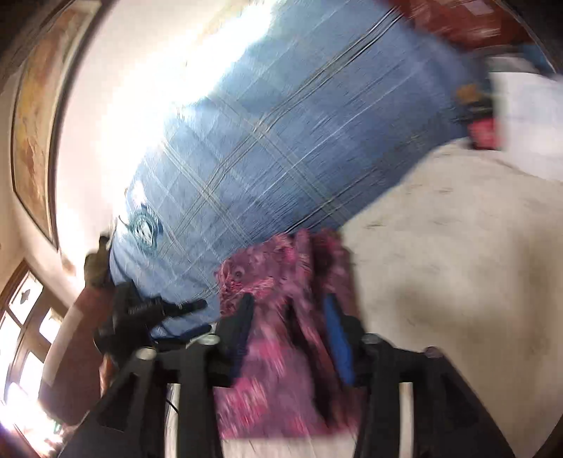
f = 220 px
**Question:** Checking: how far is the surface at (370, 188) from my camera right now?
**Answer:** Approx. 26 centimeters

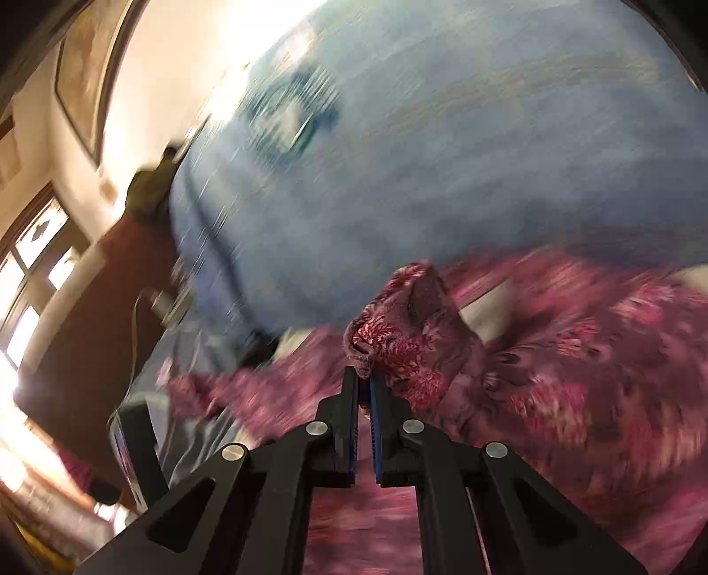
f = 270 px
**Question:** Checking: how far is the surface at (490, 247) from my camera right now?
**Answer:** Approx. 23 centimeters

